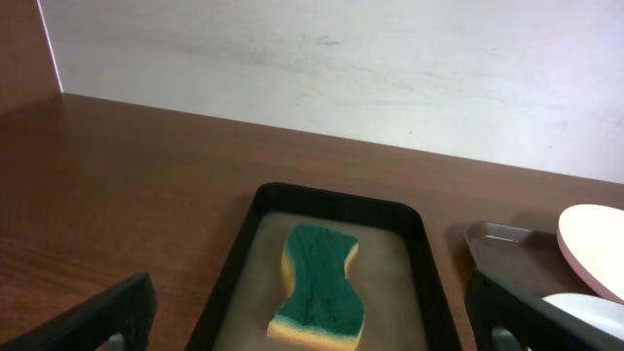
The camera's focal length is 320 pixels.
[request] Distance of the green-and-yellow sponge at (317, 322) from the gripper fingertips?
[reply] 157 mm
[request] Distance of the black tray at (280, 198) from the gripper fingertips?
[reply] 283 mm
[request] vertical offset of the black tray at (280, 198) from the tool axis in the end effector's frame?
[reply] down 117 mm
